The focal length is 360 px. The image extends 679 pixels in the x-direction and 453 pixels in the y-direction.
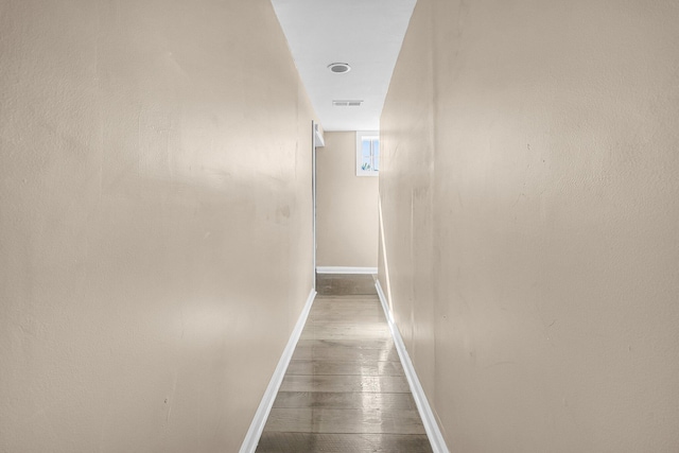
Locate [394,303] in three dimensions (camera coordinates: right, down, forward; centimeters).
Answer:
(52, 74, 346)

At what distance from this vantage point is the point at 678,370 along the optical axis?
49 cm

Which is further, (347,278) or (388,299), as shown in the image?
(347,278)

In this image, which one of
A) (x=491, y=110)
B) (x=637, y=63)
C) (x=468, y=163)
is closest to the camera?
(x=637, y=63)

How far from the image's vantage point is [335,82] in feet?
12.5

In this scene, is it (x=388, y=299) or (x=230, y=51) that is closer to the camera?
(x=230, y=51)

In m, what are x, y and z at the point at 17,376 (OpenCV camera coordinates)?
(-0.47, 0.22, 0.53)

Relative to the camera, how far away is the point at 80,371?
65cm

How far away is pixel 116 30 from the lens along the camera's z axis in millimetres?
743

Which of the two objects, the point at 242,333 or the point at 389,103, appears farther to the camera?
the point at 389,103

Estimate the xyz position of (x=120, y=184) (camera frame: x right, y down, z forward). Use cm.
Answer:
(-46, -9, 76)

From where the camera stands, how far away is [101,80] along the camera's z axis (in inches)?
27.5

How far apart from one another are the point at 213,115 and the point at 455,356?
1.31 meters

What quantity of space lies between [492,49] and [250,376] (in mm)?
1684

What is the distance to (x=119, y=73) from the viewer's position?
0.75 meters

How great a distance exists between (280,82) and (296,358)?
6.70ft

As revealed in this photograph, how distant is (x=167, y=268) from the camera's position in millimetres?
959

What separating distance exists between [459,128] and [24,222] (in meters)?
1.33

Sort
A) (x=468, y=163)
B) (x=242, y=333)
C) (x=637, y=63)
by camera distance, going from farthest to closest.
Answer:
1. (x=242, y=333)
2. (x=468, y=163)
3. (x=637, y=63)

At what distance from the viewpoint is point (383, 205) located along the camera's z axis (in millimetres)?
4508

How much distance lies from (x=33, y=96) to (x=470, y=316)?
1.30m

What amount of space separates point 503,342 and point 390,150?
2.94 m

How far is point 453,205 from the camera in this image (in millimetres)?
1489
